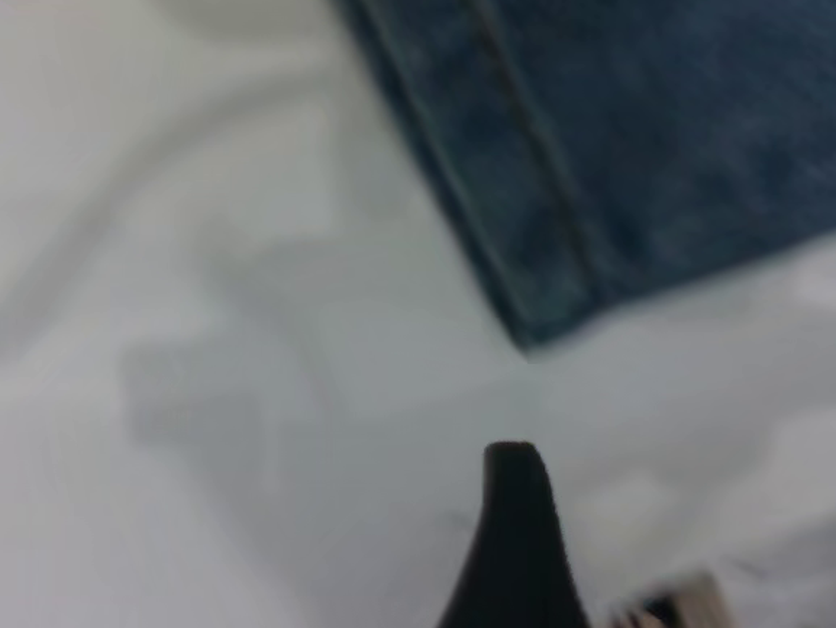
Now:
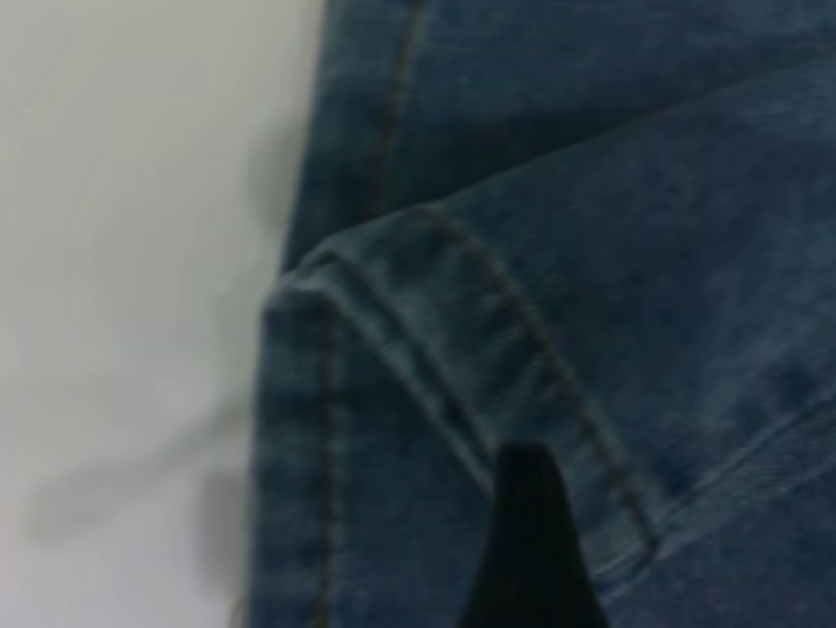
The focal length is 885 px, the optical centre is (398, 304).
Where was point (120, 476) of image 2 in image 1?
out of view
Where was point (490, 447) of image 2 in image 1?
moved
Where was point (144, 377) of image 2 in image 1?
out of view
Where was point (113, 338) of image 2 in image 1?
out of view
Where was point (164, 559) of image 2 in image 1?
out of view
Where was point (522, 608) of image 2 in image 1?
on the gripper
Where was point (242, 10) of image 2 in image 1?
out of view
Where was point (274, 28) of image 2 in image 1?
out of view
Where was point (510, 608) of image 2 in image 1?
on the gripper
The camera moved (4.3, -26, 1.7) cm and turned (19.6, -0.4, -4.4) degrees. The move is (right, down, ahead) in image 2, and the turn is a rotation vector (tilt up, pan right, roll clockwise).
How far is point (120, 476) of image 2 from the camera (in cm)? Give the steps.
Same point in image 1: out of view, so can't triangulate
Depth by eye: about 14.7 cm
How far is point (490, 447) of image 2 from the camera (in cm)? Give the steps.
Same point in image 1: it moved, so can't triangulate
Depth by eye: about 14.9 cm
